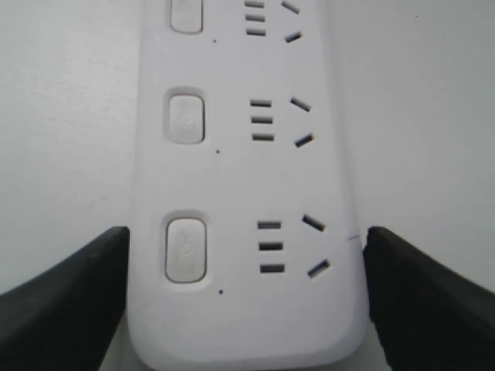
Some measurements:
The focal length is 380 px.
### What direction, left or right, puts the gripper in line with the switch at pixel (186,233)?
Left, no doubt.

